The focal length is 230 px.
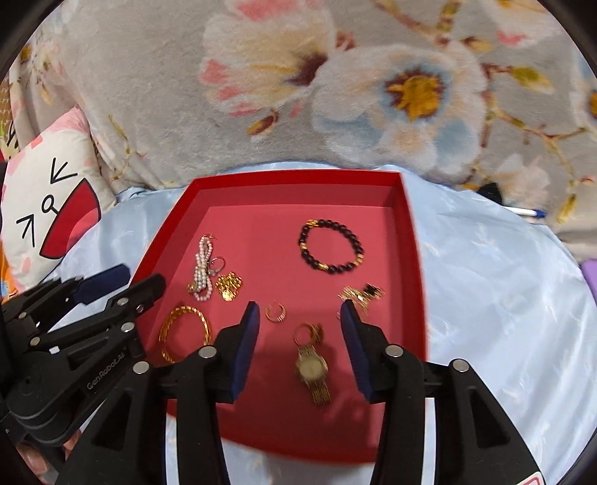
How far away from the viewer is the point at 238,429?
0.434ft

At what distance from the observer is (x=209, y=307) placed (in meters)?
0.202

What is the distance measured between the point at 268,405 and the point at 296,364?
42mm

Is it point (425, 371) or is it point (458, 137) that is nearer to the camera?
point (425, 371)

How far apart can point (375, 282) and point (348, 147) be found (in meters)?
0.186

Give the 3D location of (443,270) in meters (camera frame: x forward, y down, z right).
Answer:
(0.195, 0.019, 0.141)

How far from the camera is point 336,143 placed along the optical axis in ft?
0.918

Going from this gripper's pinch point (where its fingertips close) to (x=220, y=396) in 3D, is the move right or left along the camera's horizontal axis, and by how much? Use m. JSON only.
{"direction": "left", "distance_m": 0.028}

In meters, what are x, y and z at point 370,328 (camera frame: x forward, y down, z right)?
(0.093, 0.034, 0.030)

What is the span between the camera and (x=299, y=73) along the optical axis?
203 millimetres

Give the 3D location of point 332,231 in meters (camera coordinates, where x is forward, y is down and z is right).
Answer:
(0.236, -0.020, 0.033)

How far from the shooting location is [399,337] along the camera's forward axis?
0.162 metres

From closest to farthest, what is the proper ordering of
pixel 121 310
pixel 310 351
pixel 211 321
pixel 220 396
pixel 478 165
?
pixel 220 396, pixel 121 310, pixel 310 351, pixel 211 321, pixel 478 165

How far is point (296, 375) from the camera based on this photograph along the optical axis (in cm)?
15.8

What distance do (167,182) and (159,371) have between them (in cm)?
42.6

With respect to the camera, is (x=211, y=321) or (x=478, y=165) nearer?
(x=211, y=321)

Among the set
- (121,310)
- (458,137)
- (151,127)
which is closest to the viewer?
(121,310)

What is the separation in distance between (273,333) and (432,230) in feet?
0.634

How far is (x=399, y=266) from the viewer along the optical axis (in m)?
0.199

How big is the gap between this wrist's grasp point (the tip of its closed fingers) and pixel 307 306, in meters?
0.063

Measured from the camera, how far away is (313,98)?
0.230m

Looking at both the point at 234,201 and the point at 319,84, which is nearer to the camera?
the point at 319,84

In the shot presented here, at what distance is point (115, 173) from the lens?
392 mm

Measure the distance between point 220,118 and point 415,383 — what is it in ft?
1.133

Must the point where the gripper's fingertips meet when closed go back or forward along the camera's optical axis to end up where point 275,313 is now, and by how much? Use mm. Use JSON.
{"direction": "forward", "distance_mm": 62}

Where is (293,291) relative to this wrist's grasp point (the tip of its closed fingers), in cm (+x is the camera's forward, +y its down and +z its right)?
(7.3, -0.1, -0.7)

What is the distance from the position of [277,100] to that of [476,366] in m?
0.351
